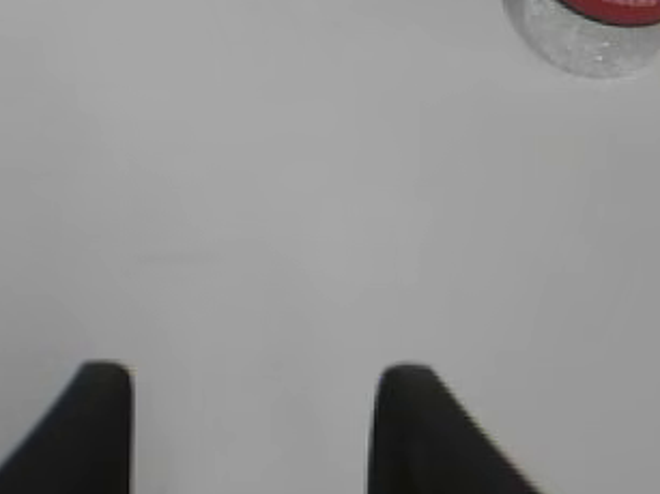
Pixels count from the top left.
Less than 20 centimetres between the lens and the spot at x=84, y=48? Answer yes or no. no
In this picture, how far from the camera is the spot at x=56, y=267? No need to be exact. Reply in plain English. Roughly 37 centimetres.
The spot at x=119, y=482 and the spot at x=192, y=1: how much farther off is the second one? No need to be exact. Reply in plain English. The spot at x=192, y=1 sits 35 centimetres further back.
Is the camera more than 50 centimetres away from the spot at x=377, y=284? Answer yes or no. no
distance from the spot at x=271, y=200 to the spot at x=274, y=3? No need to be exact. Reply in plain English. Close to 11 centimetres.
